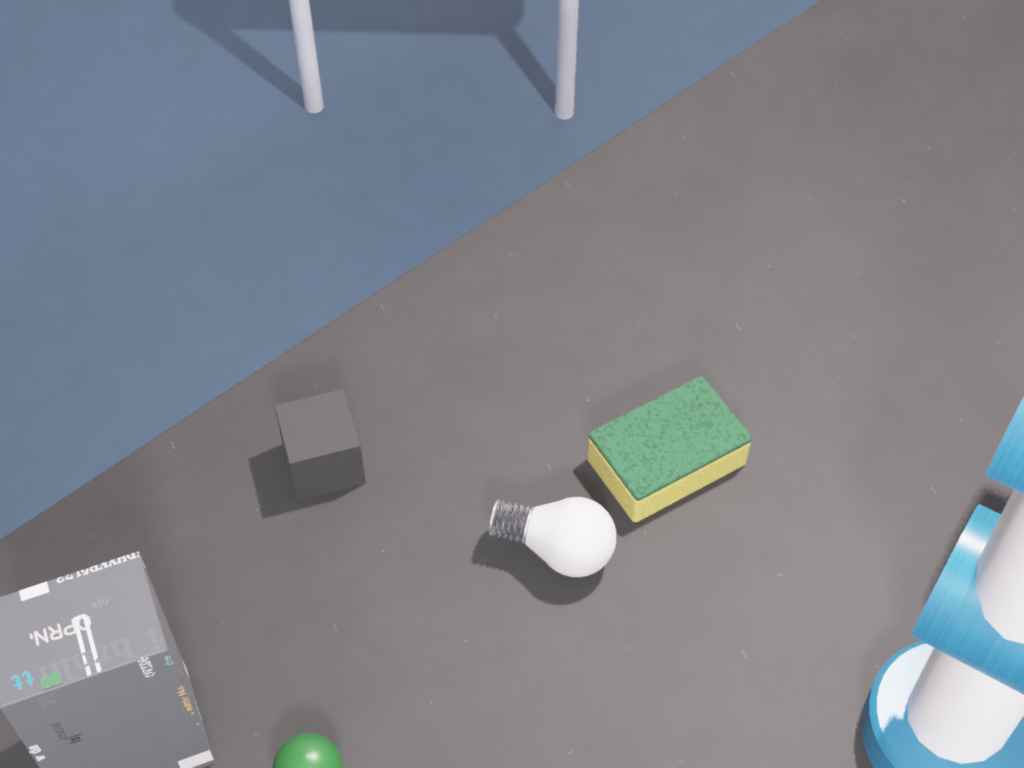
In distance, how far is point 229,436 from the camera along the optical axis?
1.113 meters

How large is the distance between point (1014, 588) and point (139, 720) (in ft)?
1.591

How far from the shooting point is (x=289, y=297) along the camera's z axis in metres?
2.158

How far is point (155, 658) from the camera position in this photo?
84.1 cm

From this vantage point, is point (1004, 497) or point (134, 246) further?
point (134, 246)

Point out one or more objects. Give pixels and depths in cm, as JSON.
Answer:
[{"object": "sponge", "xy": [668, 448], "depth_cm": 106.5}]

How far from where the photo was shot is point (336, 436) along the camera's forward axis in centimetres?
105.4

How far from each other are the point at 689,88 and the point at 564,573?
19.08 inches

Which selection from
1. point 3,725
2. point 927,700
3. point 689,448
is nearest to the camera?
point 927,700

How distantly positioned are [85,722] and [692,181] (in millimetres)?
647

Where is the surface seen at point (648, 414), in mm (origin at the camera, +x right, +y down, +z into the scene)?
(95, 21, 1081)

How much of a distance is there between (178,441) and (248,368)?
3.239 ft

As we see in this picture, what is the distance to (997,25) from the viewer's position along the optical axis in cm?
135.7

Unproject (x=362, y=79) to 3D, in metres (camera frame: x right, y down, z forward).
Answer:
(-0.230, -0.469, 2.402)

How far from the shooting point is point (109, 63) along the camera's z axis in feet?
7.946

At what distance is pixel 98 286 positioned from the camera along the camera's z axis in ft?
7.116

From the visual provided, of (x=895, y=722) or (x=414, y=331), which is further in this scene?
(x=414, y=331)

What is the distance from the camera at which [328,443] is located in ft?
3.448
